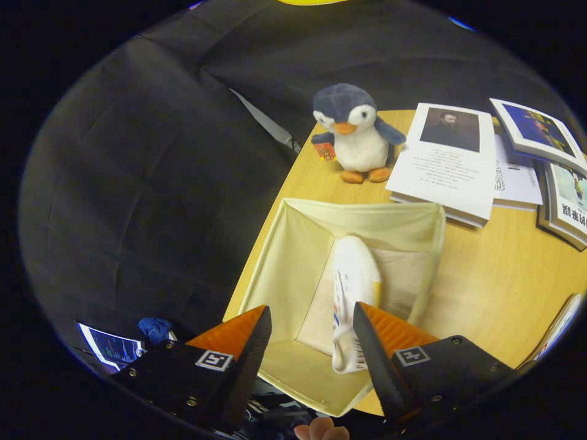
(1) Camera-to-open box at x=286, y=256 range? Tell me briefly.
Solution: Roughly 28.5 centimetres.
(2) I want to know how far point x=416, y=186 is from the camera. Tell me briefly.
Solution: 26.3 centimetres from the camera.
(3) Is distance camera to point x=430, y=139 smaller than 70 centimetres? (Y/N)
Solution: Y
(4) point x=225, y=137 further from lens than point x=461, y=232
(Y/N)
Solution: Y
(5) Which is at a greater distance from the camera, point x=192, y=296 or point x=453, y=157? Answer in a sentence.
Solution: Point x=192, y=296 is deeper.
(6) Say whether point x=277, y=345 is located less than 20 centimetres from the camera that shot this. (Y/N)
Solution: N
